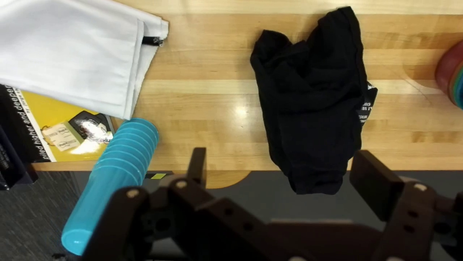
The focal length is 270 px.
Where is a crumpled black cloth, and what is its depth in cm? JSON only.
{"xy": [311, 101], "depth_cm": 34.5}
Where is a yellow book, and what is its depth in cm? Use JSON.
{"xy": [65, 127], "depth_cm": 48.0}
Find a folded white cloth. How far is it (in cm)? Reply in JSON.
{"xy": [72, 54], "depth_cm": 39.7}
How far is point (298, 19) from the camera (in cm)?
40.5
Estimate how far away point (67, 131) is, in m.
0.483
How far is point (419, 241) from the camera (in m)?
0.078
